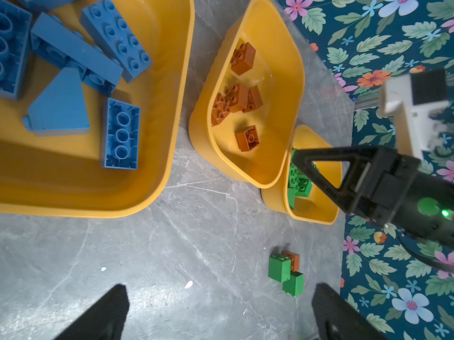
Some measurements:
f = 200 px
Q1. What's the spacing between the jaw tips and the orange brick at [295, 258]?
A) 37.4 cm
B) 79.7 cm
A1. A

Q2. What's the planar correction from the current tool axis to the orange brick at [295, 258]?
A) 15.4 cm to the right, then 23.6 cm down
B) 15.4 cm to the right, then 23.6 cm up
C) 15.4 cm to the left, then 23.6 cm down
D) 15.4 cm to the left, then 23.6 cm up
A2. A

